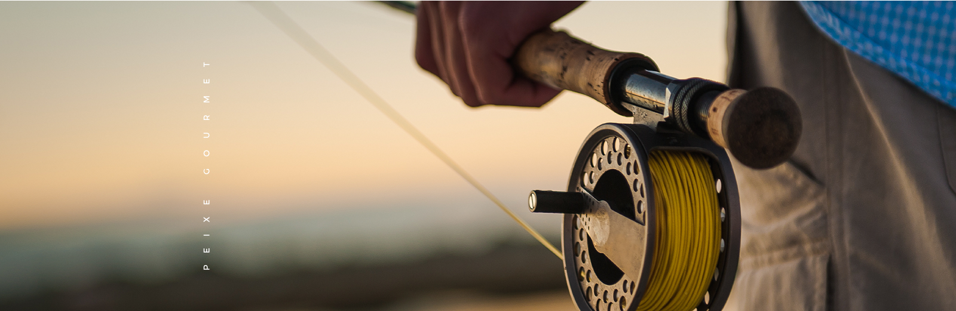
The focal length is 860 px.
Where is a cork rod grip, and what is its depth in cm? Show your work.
Pixel: (573, 65)
Edges: (517, 49), (655, 68)
Span in pixels = √((655 − 517)² + (68 − 49)²) = 139 px
Physical span ≈ 6.8 cm
Depth = focal length × physical span / span in pixels = 860 × 6.8 / 139 = 42.1 cm
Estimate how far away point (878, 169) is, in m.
0.407
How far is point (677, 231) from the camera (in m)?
0.344
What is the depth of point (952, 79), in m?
0.380
